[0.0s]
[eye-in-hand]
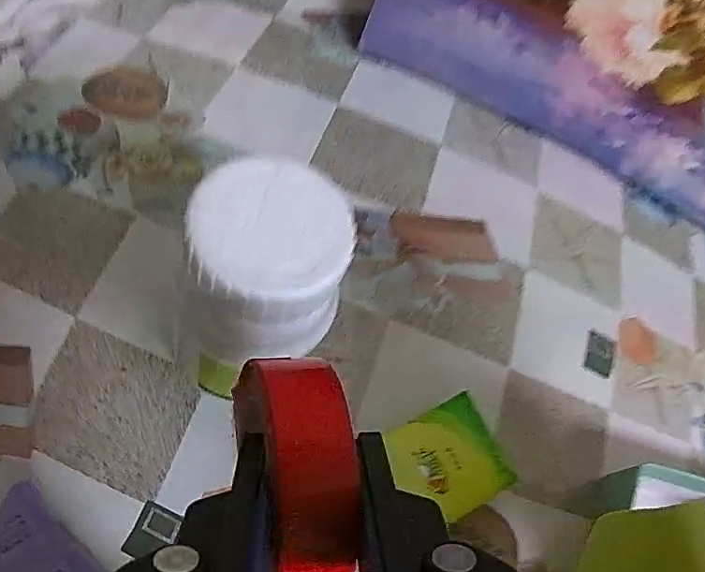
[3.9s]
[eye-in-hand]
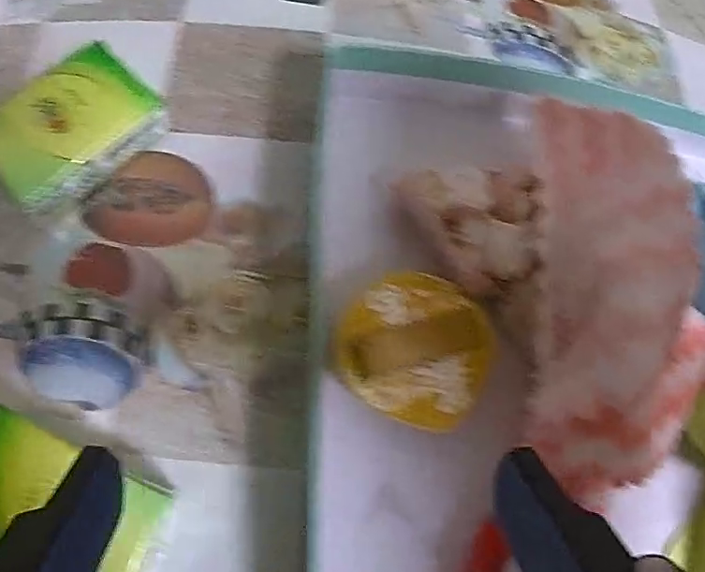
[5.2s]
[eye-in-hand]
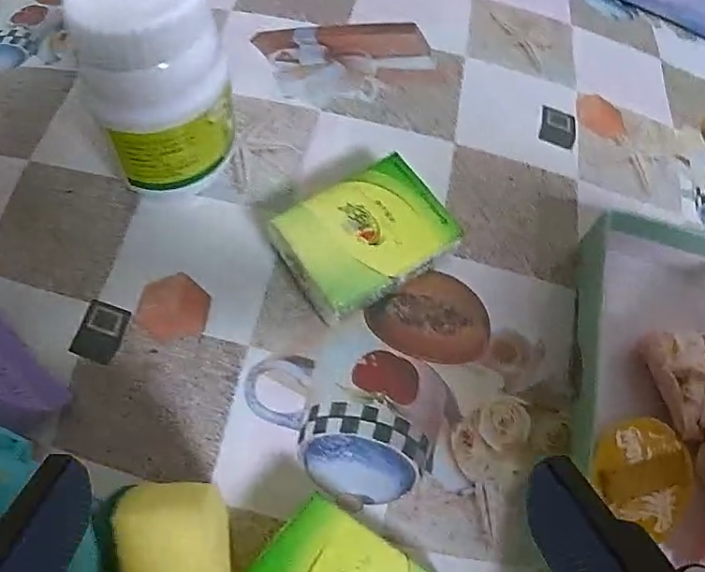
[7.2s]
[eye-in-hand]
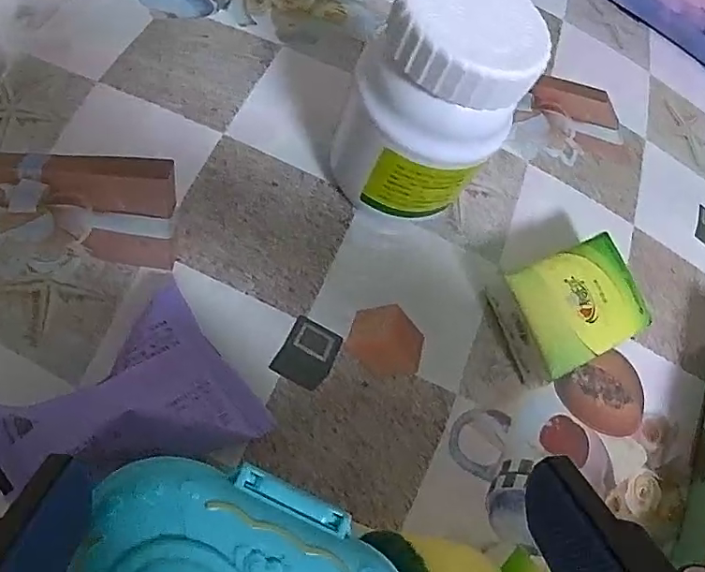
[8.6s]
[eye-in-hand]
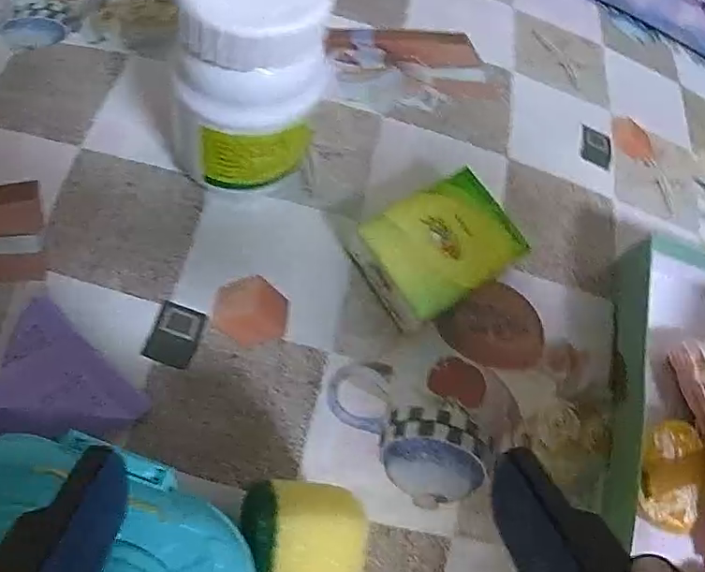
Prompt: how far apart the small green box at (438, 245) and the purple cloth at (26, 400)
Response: 16.6 centimetres.

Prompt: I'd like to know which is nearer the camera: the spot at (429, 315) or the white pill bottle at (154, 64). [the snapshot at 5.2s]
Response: The white pill bottle at (154, 64).

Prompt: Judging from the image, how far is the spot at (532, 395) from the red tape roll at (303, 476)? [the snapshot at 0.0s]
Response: 20.6 centimetres.

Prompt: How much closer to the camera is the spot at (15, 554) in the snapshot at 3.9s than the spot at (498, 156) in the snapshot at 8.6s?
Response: 21.4 centimetres.

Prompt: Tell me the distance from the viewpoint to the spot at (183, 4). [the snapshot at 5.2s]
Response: 15.9 centimetres.

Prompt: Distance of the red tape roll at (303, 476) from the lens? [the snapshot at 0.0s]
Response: 10.0 centimetres.

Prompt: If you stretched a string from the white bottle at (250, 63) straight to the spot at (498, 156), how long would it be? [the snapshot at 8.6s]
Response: 15.8 centimetres.

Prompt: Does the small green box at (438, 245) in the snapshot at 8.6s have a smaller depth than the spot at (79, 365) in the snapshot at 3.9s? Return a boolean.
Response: False

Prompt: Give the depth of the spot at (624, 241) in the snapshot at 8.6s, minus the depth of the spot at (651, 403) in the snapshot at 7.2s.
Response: 3.7 centimetres.

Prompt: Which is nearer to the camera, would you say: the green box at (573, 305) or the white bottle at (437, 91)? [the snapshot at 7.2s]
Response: The white bottle.

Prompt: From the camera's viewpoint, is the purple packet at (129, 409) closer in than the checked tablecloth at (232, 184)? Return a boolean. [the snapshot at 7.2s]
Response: True

